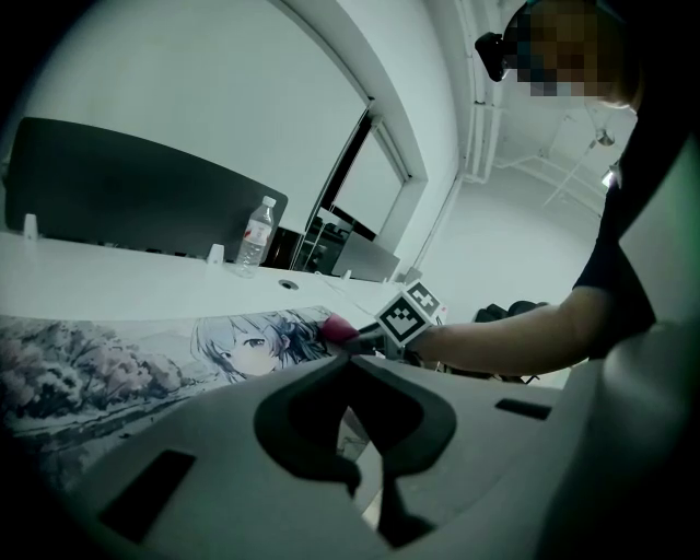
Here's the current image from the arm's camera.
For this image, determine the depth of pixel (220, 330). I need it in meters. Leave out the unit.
0.224

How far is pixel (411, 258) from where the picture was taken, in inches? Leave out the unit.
80.8

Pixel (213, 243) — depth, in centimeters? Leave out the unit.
37.1

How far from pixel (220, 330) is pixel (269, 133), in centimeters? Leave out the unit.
66.5

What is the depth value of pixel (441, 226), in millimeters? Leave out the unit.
2279

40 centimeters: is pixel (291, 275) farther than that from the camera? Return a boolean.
True

